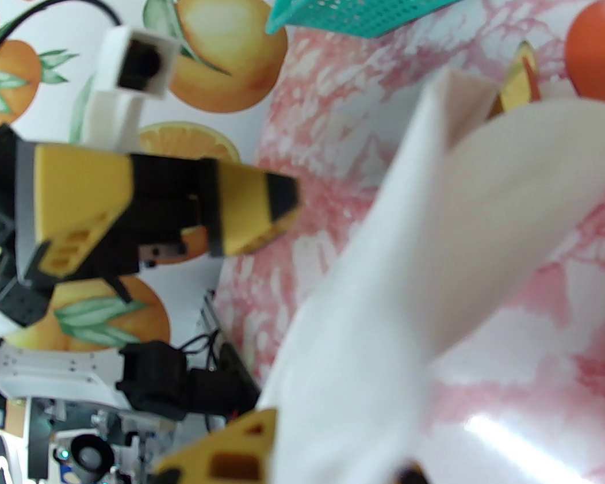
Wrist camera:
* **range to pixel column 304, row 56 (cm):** 55.3
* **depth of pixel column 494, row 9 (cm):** 20.8
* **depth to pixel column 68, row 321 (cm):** 65.4
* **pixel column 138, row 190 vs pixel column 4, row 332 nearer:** pixel column 138, row 190
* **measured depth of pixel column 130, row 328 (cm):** 70.9
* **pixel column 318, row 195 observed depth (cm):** 40.0
